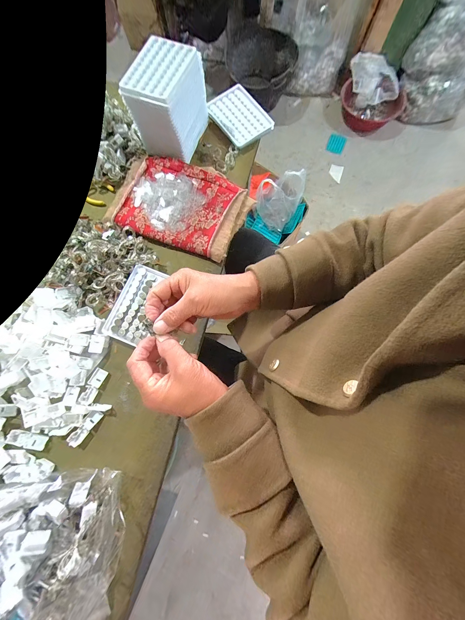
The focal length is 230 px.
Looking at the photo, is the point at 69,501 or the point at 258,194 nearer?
the point at 69,501

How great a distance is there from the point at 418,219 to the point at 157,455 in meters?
0.448

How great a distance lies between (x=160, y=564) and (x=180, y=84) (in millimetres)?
1454

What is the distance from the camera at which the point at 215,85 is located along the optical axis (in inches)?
48.78

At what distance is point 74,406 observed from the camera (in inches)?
13.47

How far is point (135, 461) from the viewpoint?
339mm

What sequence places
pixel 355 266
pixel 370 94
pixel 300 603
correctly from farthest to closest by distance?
pixel 370 94 → pixel 355 266 → pixel 300 603

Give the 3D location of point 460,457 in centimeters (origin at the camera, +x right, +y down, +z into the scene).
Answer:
(11.1, 7.2, 11.0)

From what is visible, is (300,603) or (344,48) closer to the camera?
(300,603)

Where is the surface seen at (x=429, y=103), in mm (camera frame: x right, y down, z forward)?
(1047, -1099, 1200)

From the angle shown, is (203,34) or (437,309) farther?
(203,34)

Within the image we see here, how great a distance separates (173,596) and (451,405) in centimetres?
129.1

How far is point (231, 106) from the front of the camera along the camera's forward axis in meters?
0.472

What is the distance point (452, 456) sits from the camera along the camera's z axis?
11.3 centimetres

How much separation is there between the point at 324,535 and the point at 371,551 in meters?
0.033

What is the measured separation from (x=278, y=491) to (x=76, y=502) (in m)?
0.282

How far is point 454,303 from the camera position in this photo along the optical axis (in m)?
0.113

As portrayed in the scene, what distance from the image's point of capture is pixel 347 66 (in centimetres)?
122.8

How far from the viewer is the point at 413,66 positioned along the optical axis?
1136mm

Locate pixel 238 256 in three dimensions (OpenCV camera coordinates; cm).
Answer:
(1.4, -11.6, 49.5)

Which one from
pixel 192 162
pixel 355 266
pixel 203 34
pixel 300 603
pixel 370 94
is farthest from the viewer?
pixel 370 94

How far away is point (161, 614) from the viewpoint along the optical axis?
32.28 inches

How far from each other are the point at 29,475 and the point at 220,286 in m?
0.381
